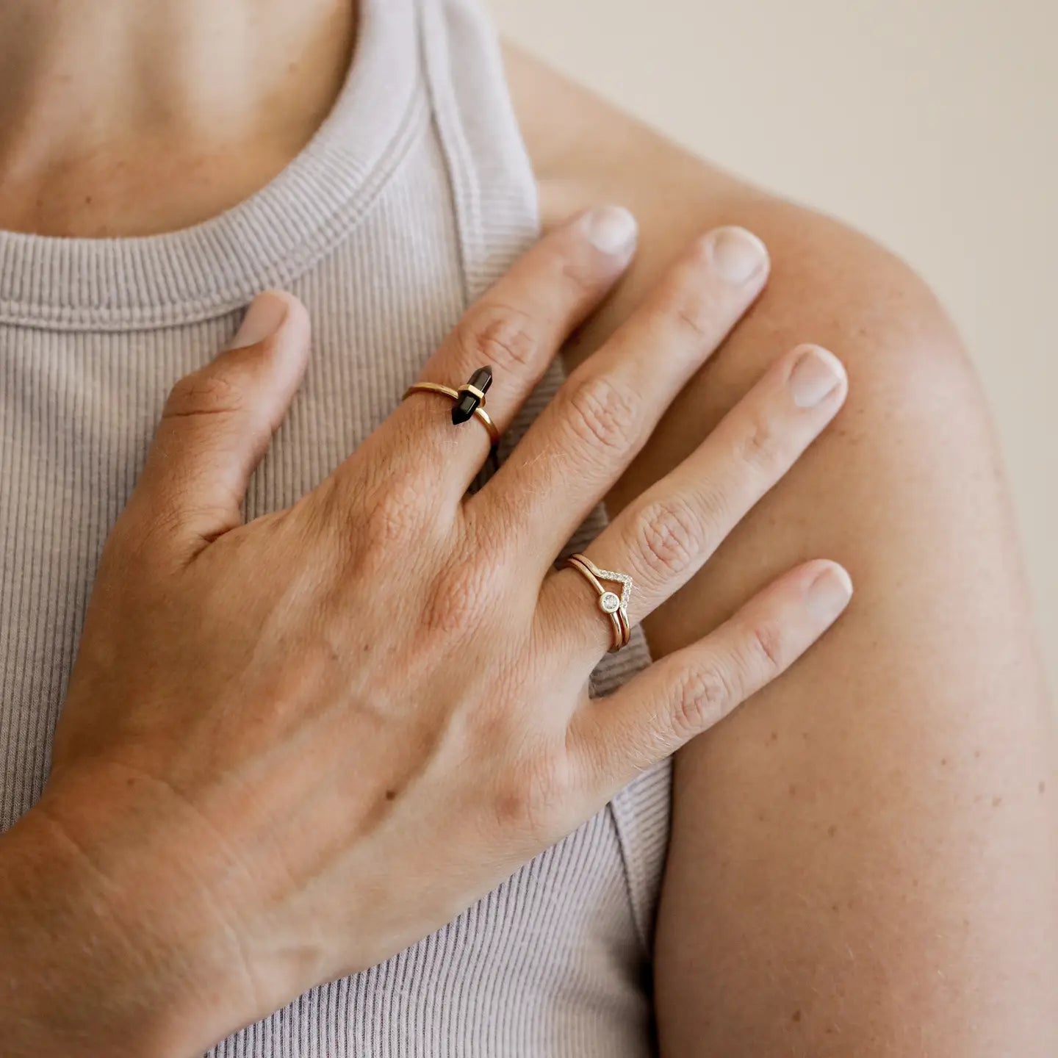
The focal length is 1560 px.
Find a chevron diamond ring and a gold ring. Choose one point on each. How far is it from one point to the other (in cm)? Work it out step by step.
Chevron diamond ring: pixel (607, 596), depth ≈ 29.8 cm
Gold ring: pixel (457, 397), depth ≈ 30.5 cm
Offset across the image ≈ 4.8 cm
Depth offset = 30.5 − 29.8 = 0.7 cm
Total distance = √(offset across the image² + depth offset²) = √(4.8² + 0.7²) = 4.9 cm
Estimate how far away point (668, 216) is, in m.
0.345
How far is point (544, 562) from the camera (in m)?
0.302
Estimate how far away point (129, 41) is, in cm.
37.2
